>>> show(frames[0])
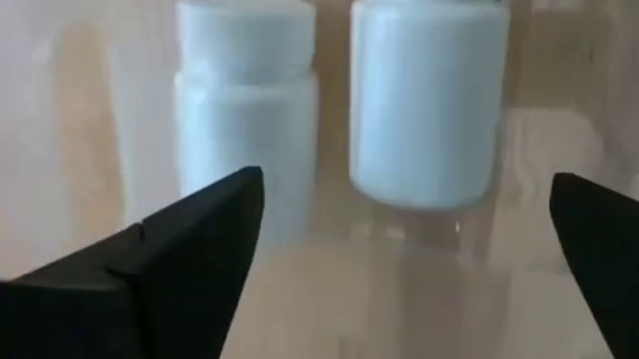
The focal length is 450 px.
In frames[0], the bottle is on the right.
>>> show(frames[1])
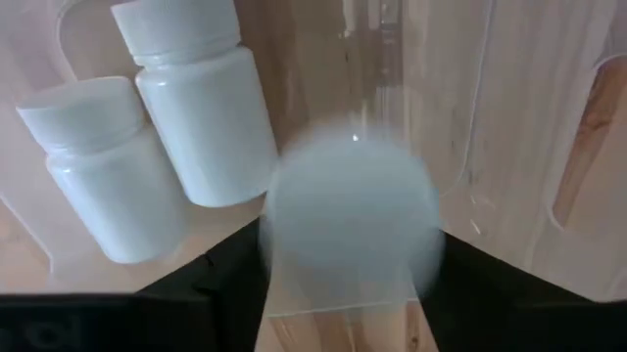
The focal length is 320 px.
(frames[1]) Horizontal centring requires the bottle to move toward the right.
